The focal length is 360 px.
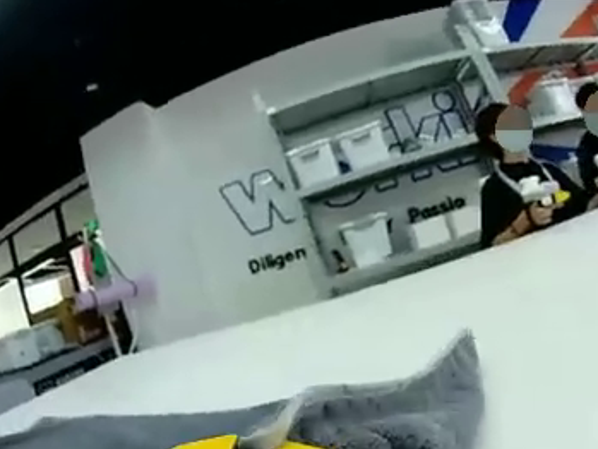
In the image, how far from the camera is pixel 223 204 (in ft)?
9.42

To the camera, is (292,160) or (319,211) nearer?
(292,160)

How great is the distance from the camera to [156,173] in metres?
2.77

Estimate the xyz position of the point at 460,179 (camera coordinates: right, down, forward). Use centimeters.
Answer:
(128.4, -38.8, 266.8)

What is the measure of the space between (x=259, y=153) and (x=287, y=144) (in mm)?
247

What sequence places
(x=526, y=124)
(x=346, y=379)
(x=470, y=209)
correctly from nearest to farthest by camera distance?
(x=346, y=379) → (x=526, y=124) → (x=470, y=209)

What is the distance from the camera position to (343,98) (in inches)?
94.72

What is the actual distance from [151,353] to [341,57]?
2702 millimetres

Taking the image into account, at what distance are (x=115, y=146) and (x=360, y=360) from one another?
3025 mm

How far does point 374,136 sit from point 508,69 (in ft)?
5.18

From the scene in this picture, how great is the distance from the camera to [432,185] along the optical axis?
8.831 ft

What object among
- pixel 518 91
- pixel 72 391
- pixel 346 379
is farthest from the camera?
pixel 518 91

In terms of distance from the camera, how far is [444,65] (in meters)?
2.25

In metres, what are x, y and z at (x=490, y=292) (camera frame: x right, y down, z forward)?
(0.330, 0.102, 0.546)

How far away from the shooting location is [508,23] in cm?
266.4

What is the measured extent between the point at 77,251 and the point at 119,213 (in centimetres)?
133.7

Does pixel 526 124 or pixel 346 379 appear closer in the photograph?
pixel 346 379

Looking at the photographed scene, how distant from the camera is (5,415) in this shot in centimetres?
58.3

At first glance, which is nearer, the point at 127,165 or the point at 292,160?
the point at 292,160

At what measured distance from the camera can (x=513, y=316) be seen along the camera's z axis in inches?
15.75

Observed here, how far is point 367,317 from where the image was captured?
0.69 meters

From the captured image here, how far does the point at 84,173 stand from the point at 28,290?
1811 millimetres

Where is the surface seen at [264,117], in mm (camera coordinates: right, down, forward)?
(-196, -669, 2172)
